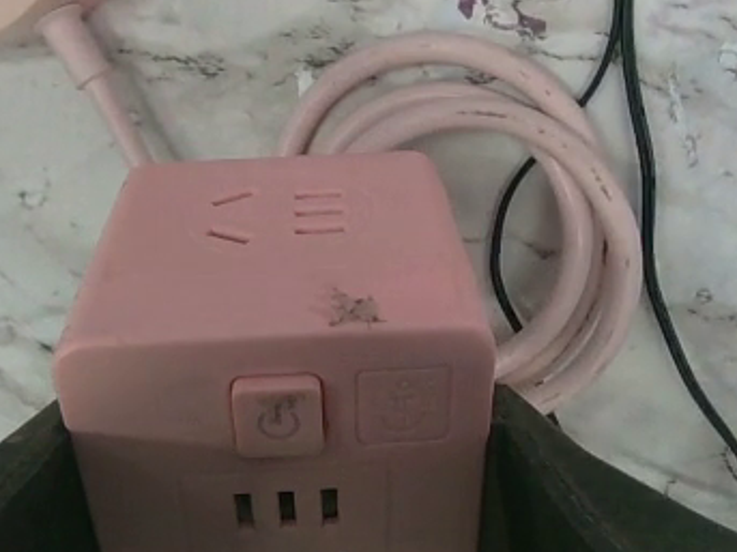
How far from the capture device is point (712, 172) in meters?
0.198

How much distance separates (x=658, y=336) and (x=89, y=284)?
14.7 centimetres

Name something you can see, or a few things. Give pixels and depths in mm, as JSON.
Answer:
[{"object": "pink cube socket", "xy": [271, 310], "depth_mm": 113}]

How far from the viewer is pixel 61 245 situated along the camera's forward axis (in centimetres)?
25.4

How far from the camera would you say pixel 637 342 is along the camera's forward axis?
0.214 metres

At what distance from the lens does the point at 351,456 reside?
0.117 m

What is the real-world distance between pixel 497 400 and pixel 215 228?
0.171ft

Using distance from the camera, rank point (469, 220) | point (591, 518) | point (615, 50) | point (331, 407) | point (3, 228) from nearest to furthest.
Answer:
point (591, 518) → point (331, 407) → point (615, 50) → point (469, 220) → point (3, 228)

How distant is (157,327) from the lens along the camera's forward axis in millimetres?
110

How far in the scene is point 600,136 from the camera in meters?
0.202

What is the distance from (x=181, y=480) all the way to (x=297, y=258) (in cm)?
3.6

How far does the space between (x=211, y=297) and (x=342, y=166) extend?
4.6 centimetres

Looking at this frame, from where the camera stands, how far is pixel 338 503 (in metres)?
0.121

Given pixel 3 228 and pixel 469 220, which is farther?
pixel 3 228

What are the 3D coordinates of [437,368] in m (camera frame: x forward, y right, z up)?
(0.112, 0.009, -0.012)

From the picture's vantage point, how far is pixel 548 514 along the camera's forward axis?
3.98 inches

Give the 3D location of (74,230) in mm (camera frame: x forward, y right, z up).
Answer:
(251, -89, 14)

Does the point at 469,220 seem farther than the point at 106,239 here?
Yes
